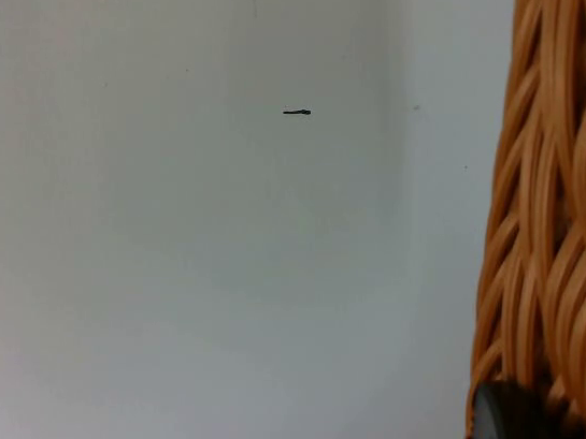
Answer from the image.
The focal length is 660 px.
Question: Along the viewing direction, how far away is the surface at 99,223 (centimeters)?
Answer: 29.9

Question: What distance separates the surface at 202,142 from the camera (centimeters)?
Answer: 31.0

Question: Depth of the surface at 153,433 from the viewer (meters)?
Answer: 0.330

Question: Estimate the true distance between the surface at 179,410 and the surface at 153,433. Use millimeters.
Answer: 17

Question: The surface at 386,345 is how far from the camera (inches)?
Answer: 14.8

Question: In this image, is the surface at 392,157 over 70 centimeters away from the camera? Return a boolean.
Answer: False

